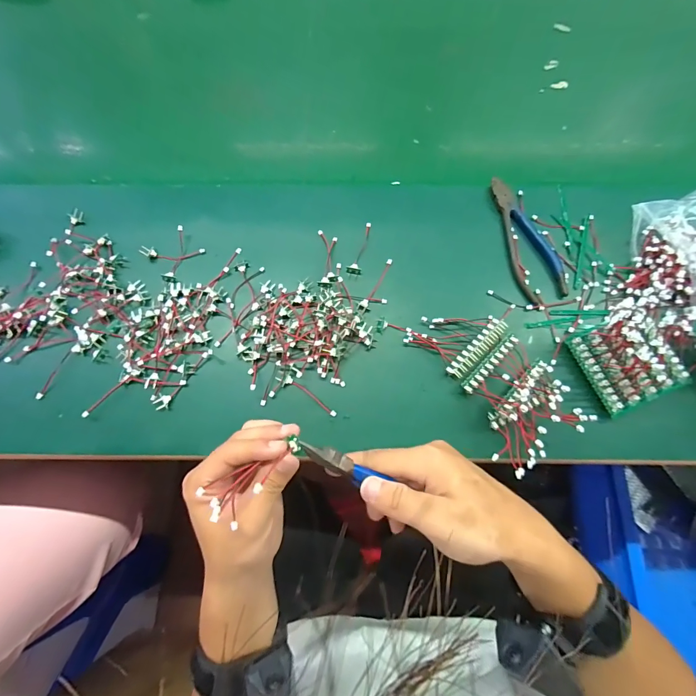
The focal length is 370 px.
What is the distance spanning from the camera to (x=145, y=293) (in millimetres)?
382

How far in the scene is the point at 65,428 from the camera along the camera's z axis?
344 mm

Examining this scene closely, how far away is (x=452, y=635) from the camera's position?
377 millimetres

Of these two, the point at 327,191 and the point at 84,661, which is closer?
the point at 327,191

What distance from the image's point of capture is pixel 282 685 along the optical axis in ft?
0.827

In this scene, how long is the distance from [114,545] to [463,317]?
0.532 m

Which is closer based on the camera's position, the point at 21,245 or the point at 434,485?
the point at 434,485

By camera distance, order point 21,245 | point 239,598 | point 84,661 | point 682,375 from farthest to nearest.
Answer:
point 84,661
point 21,245
point 682,375
point 239,598

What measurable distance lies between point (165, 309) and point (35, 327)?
12.7 centimetres

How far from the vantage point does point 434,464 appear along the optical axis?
250 millimetres

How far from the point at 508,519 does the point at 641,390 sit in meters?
0.214

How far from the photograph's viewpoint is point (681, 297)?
0.363 metres

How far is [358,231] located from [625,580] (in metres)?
0.621

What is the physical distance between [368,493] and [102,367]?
0.289 m

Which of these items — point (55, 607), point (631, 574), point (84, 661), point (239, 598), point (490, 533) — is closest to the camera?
point (490, 533)

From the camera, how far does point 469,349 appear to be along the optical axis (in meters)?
0.353

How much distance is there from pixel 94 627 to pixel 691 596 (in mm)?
1152

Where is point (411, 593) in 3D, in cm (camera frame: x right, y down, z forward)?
(8.7, 33.5, 50.2)

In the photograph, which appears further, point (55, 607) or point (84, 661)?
point (84, 661)

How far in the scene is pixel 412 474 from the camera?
25.5 cm

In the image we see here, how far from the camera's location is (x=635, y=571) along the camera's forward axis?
52.2cm

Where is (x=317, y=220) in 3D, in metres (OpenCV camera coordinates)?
(-0.033, -0.140, 0.405)

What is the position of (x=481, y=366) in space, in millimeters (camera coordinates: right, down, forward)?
(125, 17, 347)
